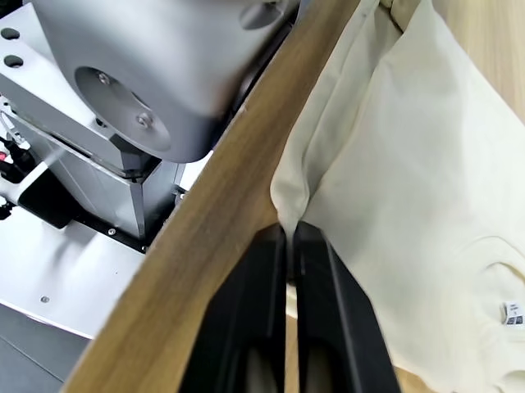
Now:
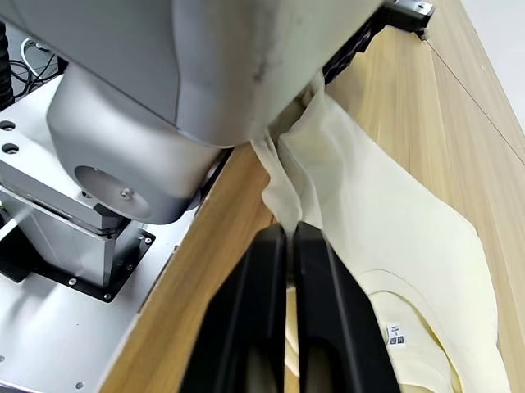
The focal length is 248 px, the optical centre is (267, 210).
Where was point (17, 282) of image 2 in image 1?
[59, 228]
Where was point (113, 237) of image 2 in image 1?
[139, 182]
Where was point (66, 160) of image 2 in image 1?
[63, 62]
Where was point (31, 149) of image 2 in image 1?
[38, 64]
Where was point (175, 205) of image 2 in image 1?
[202, 130]
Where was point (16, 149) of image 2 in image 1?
[21, 63]
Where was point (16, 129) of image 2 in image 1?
[21, 40]
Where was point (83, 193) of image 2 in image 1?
[98, 121]
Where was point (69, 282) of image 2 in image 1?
[108, 232]
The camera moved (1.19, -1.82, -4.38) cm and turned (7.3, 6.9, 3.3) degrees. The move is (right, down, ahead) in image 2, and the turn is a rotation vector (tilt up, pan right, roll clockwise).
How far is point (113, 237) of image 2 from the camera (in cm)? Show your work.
Same point in image 1: (139, 182)
Lens distortion: small
Corrected for the turn = (139, 182) rotated by (-7.3, -6.9, -3.3) degrees = (99, 222)
Disparity in y = 222 - 237 = -15 px
Pixels from centre = 222 - 210 = 12 px
Depth = (focal length · move down - pixels from centre · move ahead) / disparity = (248 · (-1.82) - 12 · (-4.38)) / (-15) = (-451.36 - (-52.56)) / (-15) = -398.8 / (-15) = 26.6 cm
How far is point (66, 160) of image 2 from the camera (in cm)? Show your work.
Same point in image 1: (63, 62)
Lens distortion: small
Corrected for the turn = (63, 62) rotated by (-7.3, -6.9, -3.3) degrees = (16, 101)
Disparity in y = 101 - 160 = -59 px
Pixels from centre = 101 - 210 = -109 px
Depth = (focal length · move down - pixels from centre · move ahead) / disparity = (248 · (-1.82) - (-109) · (-4.38)) / (-59) = (-451.36 - 477.42) / (-59) = -928.78 / (-59) = 15.7 cm
